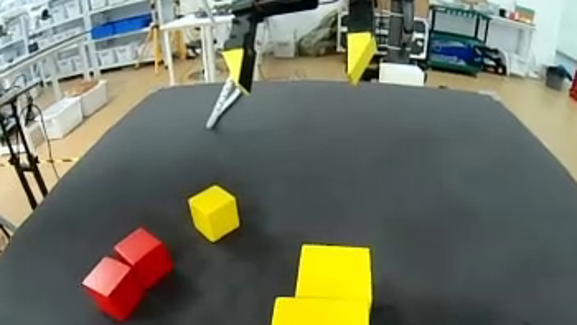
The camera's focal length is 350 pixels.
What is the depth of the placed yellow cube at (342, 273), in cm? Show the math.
Physical span: about 3.0 cm
Endpoints: (299, 268), (371, 277)
Apparent span = sqrt((371 - 299)^2 + (277 - 268)^2) = 73 px
Depth = focal length * physical span / apparent span = 350 * 3.0 / 73 = 14.4 cm
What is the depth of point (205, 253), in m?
0.272
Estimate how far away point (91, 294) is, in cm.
20.6
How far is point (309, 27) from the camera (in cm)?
363.8
